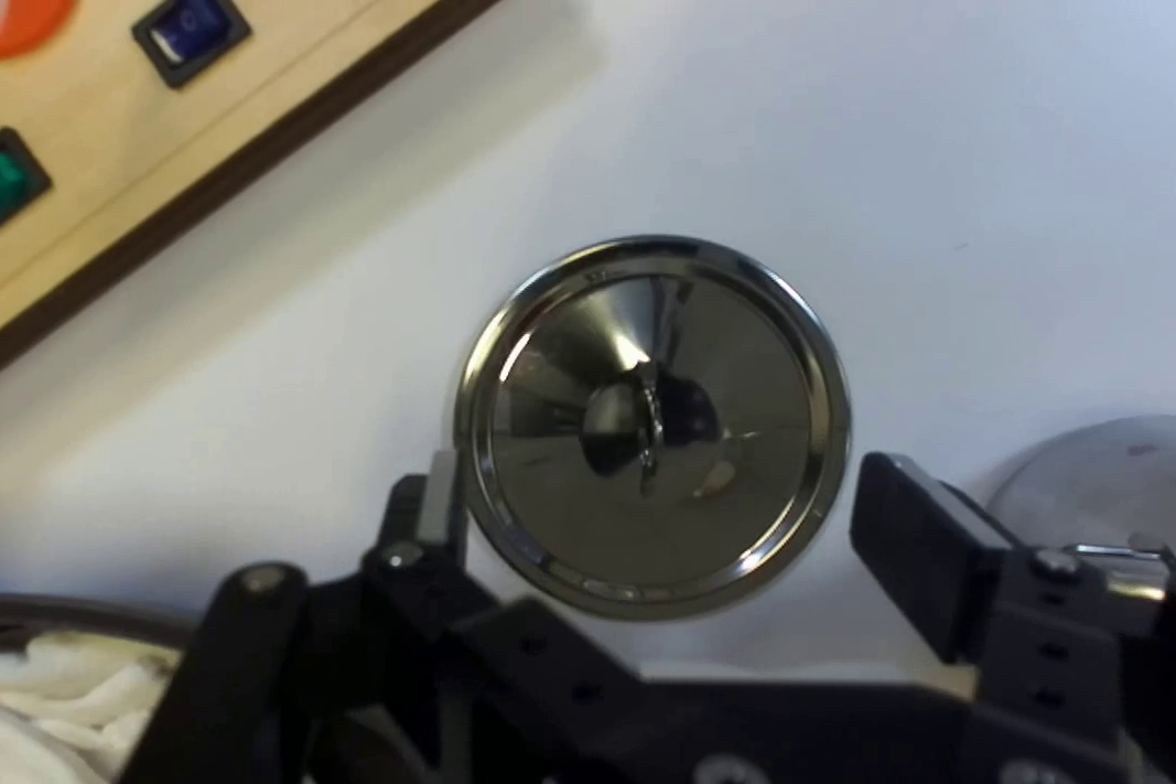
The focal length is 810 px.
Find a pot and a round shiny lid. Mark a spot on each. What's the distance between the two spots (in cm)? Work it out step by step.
Pot: pixel (1113, 486), depth: about 17.4 cm
Round shiny lid: pixel (751, 486), depth: about 19.7 cm
Offset in the image plane: about 7.1 cm
Depth offset = 19.7 - 17.4 = 2.3 cm
Total distance = sqrt(offset in the image plane^2 + depth offset^2) = sqrt(7.1^2 + 2.3^2) = 7.5 cm
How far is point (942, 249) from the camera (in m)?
0.20
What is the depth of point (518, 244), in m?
0.20
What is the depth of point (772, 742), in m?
0.09
